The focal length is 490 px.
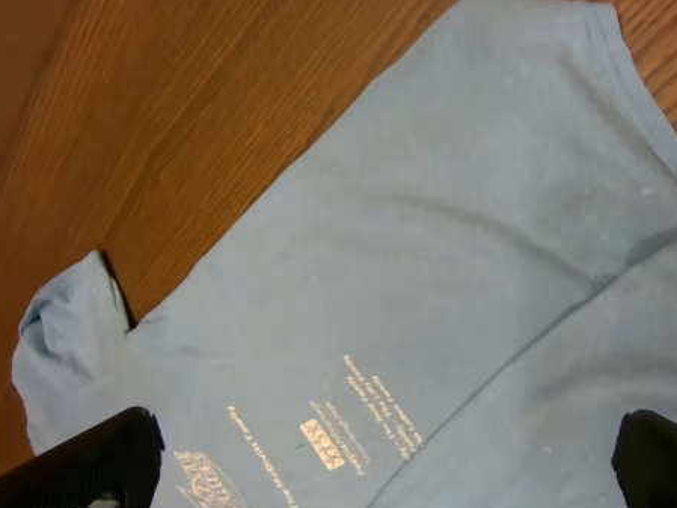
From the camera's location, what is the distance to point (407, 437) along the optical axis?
13.04 inches

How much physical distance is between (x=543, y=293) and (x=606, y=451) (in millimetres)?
98

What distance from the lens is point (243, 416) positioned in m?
0.406

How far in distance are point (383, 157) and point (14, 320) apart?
467mm

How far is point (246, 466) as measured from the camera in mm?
412

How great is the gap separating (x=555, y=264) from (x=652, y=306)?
5.4 centimetres

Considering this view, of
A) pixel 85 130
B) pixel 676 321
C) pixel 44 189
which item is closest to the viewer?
pixel 676 321

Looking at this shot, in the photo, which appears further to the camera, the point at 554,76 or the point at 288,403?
the point at 288,403

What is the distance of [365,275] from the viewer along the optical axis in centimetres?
33.3

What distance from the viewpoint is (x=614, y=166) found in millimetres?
246

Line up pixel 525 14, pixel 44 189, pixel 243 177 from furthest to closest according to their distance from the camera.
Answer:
pixel 44 189 → pixel 243 177 → pixel 525 14

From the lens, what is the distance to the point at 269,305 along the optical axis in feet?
1.242

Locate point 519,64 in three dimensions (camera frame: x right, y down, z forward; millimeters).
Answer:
(102, -107, 265)

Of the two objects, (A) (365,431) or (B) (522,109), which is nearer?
(B) (522,109)

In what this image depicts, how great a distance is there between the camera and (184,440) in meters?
0.445

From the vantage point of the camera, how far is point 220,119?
381mm

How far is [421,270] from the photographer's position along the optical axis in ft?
1.022

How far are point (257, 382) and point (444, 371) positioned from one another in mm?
157

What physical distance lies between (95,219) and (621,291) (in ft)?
1.432

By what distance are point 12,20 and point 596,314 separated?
0.501m

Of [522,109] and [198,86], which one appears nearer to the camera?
[522,109]

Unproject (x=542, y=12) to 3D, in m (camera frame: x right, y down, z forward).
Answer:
(0.110, -0.131, 0.254)

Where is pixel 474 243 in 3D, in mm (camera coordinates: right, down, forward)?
(83, -6, 292)
